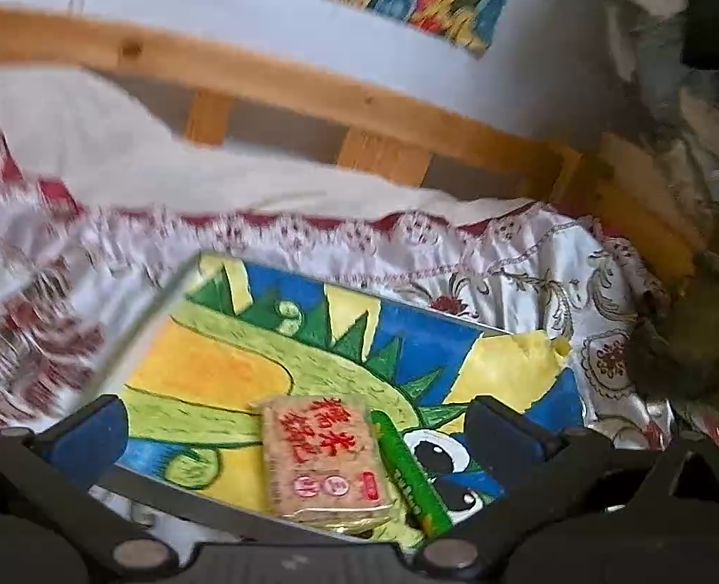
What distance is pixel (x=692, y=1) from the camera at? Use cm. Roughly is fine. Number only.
35
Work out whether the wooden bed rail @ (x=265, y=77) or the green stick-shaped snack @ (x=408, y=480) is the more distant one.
wooden bed rail
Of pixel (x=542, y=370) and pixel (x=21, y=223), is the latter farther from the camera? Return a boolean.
false
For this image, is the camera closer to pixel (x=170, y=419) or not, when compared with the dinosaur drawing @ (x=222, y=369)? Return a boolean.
true
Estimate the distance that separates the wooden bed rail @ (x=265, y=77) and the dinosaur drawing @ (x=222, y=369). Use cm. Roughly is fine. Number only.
35
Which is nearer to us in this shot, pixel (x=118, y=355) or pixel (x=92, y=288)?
pixel (x=118, y=355)
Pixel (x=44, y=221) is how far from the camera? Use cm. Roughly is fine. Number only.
41
